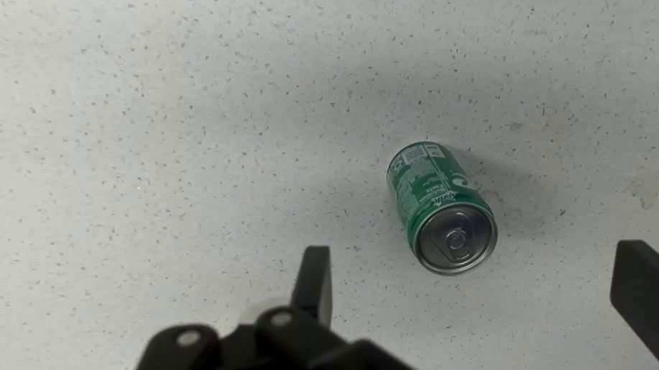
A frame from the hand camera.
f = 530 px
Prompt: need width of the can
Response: 2.0 in

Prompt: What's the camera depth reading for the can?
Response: 13.3 in

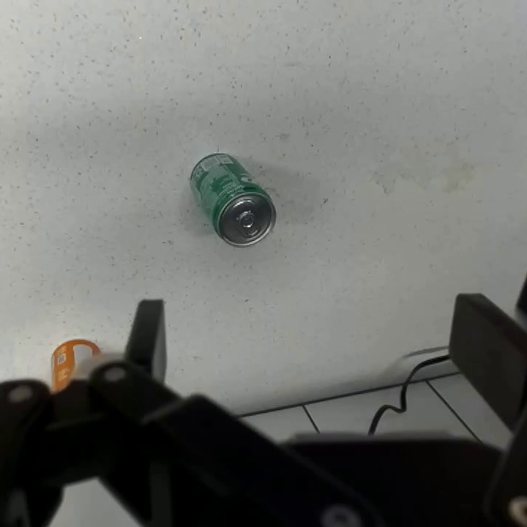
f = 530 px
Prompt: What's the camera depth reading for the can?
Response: 18.0 in

